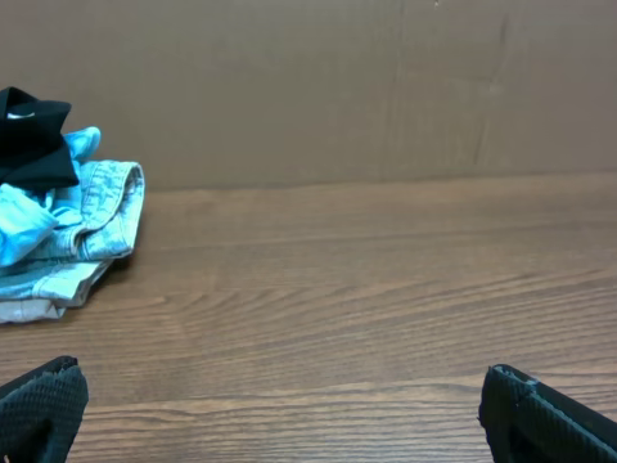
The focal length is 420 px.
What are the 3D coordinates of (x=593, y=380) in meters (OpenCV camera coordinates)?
(0.210, 0.110, 0.316)

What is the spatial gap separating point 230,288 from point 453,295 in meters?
0.212

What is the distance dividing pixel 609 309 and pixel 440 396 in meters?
0.204

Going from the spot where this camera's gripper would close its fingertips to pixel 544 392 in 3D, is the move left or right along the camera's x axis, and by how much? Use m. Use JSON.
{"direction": "right", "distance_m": 0.049}

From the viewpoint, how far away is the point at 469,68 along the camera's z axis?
1.910ft

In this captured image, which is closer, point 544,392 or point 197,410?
point 544,392

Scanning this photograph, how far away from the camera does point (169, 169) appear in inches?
23.47

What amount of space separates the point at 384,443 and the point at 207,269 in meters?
0.244

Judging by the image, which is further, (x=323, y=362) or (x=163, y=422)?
(x=323, y=362)

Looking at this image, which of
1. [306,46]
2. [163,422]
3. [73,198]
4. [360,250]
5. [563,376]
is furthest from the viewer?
[306,46]

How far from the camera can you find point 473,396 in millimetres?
300

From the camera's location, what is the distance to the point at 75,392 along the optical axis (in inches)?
3.50

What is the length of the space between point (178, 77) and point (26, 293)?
33.1 cm

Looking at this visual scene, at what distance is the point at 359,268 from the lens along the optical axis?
43.9 cm

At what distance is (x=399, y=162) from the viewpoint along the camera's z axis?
63.5cm

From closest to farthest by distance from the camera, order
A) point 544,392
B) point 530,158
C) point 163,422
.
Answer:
1. point 544,392
2. point 163,422
3. point 530,158

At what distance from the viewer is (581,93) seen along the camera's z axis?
621 millimetres

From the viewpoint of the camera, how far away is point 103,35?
0.501 m

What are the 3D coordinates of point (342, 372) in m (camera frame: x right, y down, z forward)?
(0.025, 0.106, 0.317)

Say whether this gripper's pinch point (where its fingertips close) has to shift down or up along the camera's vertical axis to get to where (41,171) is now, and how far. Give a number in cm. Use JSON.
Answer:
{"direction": "up", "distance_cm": 8.9}

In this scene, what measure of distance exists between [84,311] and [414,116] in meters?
0.488

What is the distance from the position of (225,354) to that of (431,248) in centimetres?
26.1

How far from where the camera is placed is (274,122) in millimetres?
582

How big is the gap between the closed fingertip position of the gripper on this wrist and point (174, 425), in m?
0.219

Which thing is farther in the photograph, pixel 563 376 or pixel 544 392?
pixel 563 376

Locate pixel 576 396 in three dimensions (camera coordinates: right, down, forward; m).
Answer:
(0.189, 0.117, 0.302)

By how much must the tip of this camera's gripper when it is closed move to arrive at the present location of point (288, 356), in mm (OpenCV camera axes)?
(-10, 65, 234)
